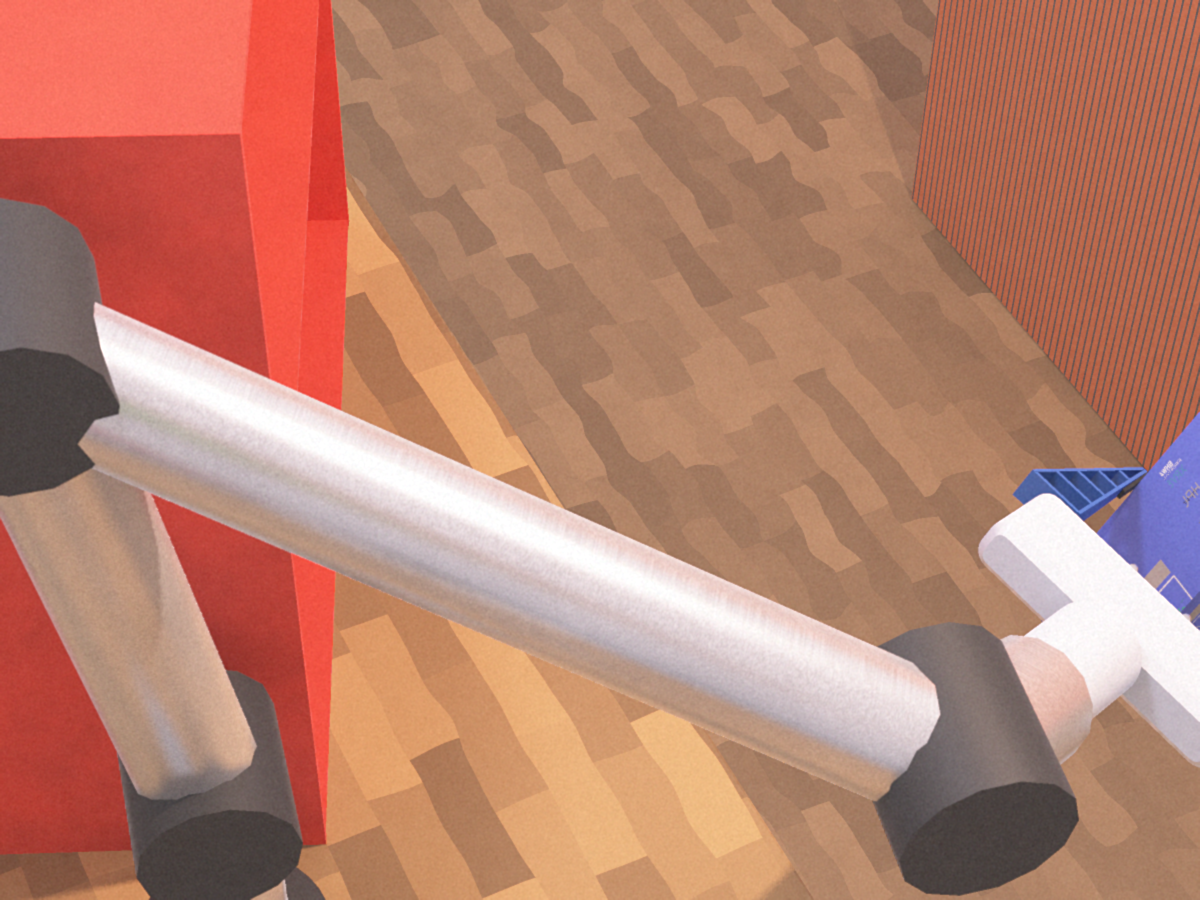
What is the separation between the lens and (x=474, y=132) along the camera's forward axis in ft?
10.237

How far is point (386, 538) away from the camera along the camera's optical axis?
0.954 m

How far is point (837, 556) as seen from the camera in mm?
2645

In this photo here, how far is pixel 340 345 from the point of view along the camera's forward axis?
1607mm

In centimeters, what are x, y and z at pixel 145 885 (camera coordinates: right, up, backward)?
(-21.1, -20.3, -115.0)

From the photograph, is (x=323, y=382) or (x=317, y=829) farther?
(x=323, y=382)

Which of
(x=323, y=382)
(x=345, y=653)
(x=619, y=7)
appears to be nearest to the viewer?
(x=345, y=653)

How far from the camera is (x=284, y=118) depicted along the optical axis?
1378 millimetres

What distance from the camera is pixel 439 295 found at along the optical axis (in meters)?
2.915

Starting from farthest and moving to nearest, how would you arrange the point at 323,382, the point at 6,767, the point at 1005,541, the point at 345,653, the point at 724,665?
1. the point at 323,382
2. the point at 345,653
3. the point at 6,767
4. the point at 1005,541
5. the point at 724,665

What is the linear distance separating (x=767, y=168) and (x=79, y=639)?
6.970 feet

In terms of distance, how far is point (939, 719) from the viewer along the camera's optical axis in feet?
3.303

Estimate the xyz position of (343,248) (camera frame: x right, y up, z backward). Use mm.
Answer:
(-173, 136, -1670)

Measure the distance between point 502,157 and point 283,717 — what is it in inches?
74.47

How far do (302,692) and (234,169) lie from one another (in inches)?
13.58

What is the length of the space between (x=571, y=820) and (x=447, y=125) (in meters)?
1.879

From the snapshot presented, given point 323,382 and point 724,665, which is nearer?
point 724,665

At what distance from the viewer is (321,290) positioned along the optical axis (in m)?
1.642

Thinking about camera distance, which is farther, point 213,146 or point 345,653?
point 345,653

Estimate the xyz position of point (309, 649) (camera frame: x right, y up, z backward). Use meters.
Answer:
(-0.168, -0.116, -1.435)

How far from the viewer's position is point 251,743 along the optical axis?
115.3 cm

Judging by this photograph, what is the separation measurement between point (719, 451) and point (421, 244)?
1.589 feet

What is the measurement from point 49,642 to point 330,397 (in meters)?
0.396
